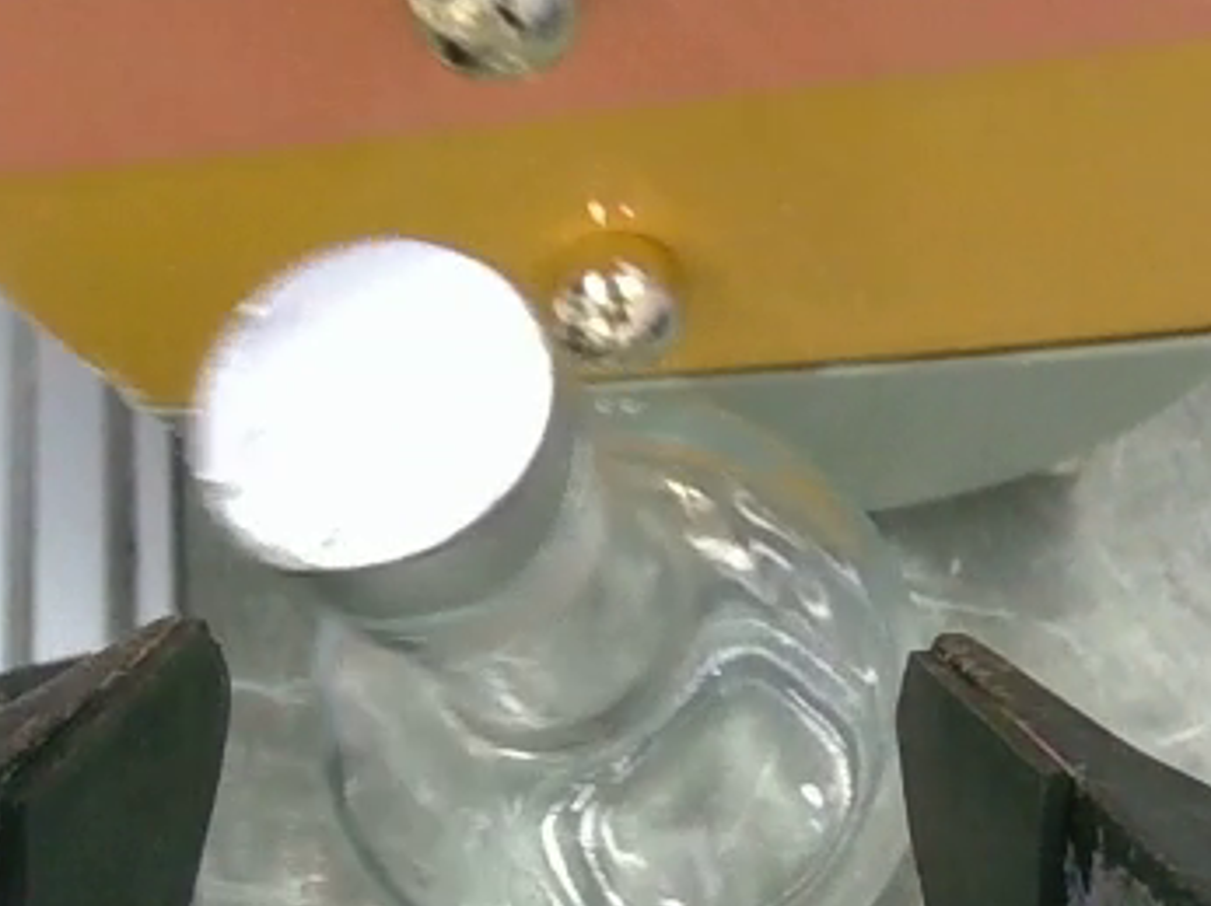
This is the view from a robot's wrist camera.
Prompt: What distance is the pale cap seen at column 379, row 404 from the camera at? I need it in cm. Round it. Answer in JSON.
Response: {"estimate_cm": 13}

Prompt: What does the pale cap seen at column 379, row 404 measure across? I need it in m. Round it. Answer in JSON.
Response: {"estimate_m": 0.03}

